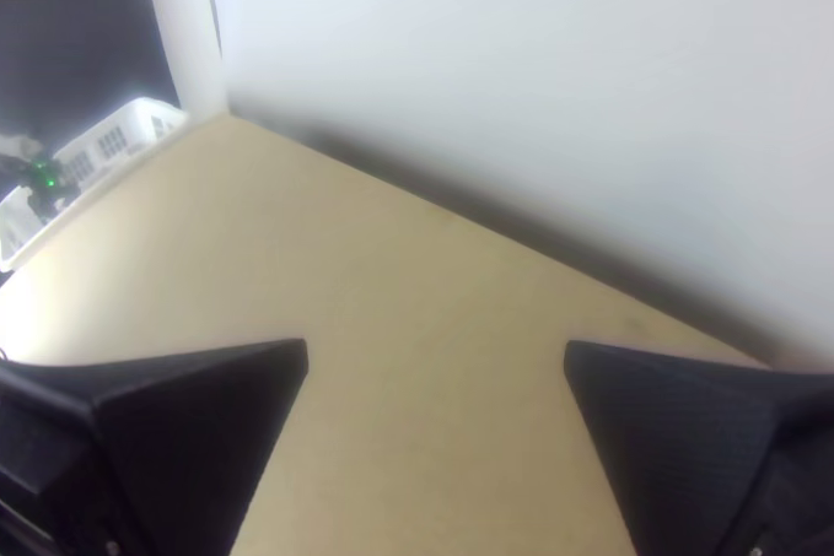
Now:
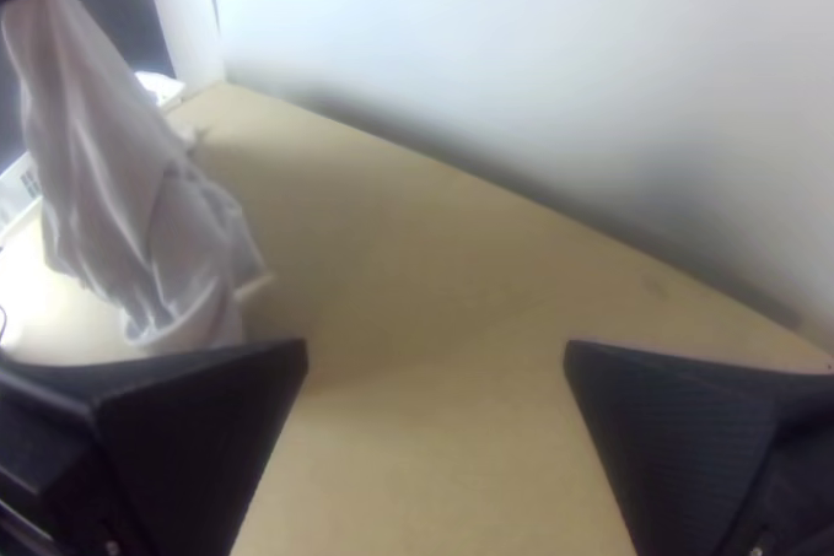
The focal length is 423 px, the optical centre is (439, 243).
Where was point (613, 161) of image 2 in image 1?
[601, 197]
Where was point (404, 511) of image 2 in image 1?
[405, 524]
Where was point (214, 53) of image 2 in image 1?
[217, 81]
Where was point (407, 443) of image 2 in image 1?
[407, 465]
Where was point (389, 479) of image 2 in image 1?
[392, 497]
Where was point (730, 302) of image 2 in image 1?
[707, 334]
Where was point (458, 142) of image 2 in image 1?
[455, 177]
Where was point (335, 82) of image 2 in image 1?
[337, 115]
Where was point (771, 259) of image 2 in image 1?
[753, 288]
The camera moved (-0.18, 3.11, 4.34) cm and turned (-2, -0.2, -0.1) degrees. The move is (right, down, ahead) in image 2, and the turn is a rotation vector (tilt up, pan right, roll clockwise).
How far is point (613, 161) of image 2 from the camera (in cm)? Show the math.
Match in image 1: (601, 197)
Lens distortion: too large to triangulate
Estimated depth ≈ 63.8 cm
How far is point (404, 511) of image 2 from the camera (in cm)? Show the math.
Match in image 1: (405, 524)
Lens distortion: too large to triangulate
Estimated depth ≈ 29.1 cm
